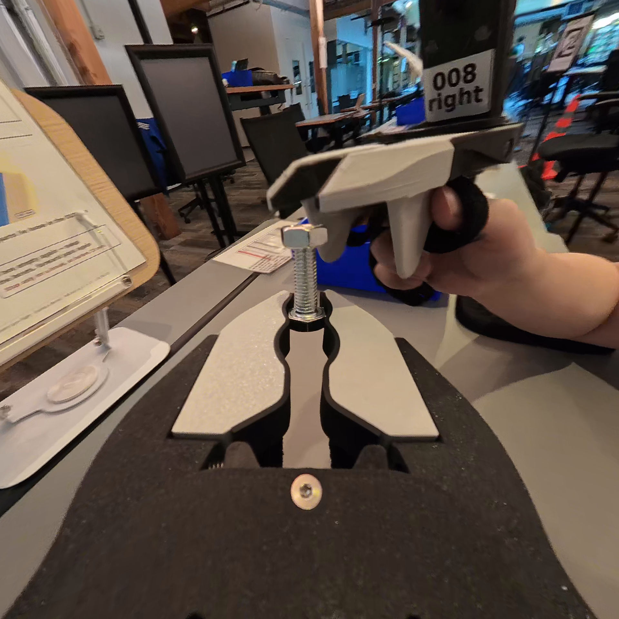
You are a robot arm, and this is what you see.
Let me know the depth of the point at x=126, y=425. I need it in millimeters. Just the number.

64

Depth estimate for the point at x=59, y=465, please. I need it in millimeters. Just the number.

293

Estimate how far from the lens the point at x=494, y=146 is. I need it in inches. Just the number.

4.3

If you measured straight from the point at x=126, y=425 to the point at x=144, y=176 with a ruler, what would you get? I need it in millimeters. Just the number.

1132

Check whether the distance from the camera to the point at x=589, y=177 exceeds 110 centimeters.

yep

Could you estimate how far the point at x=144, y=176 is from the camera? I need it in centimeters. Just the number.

92.3

